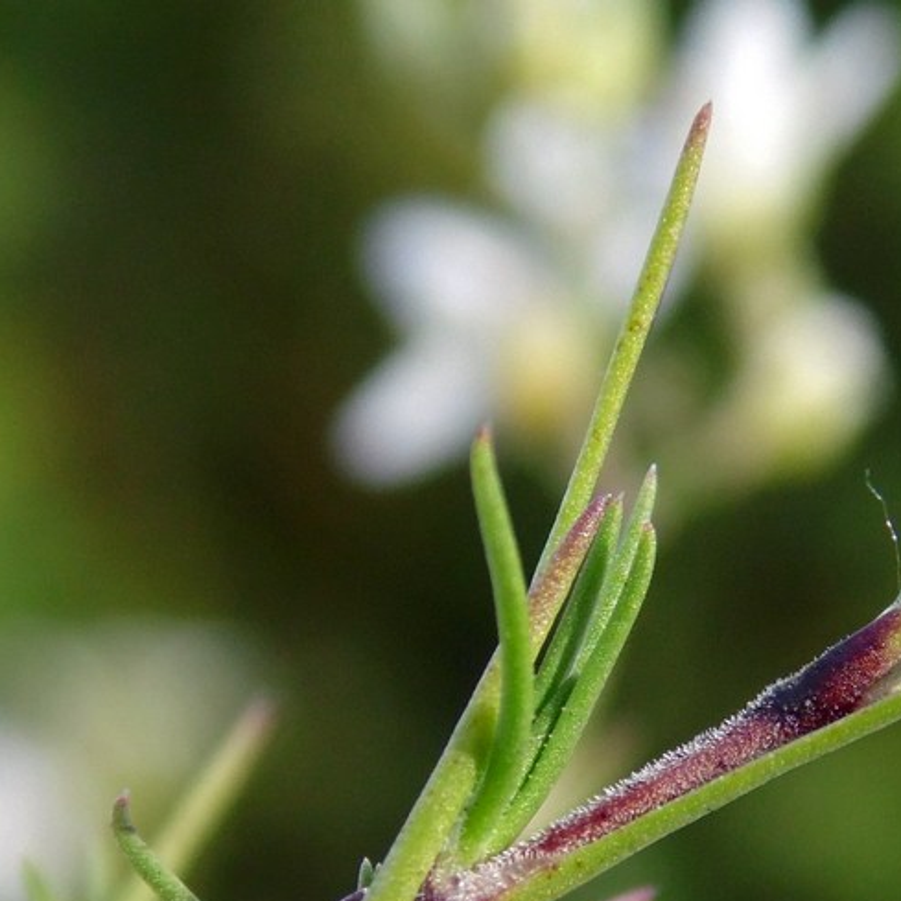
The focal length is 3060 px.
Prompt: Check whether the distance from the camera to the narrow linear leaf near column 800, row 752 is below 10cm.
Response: yes

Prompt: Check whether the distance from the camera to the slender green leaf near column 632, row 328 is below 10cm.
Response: yes

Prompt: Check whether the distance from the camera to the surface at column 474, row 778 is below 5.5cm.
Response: no

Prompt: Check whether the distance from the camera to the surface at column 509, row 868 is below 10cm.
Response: yes

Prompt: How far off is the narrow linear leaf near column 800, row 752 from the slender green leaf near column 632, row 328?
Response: My estimate is 0.013m.

